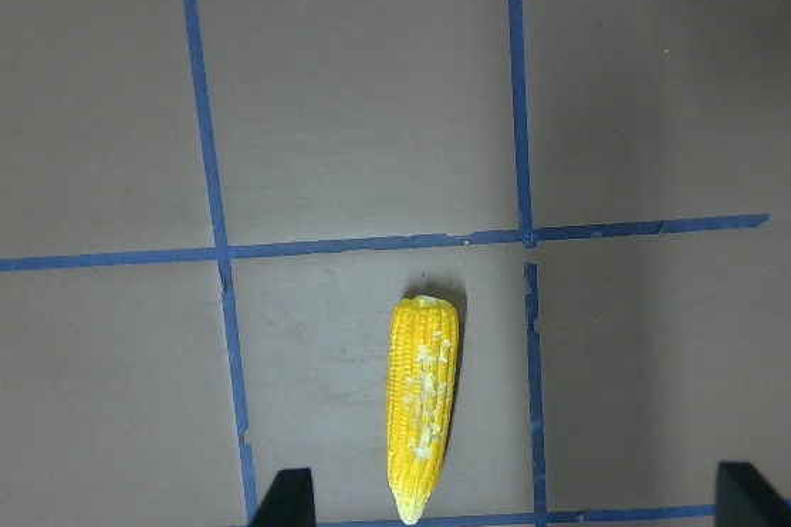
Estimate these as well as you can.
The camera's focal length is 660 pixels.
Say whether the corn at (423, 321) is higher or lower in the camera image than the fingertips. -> higher
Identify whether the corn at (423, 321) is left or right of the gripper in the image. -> left
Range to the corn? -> about 0.481 metres
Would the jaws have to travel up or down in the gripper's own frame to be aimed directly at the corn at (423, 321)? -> down
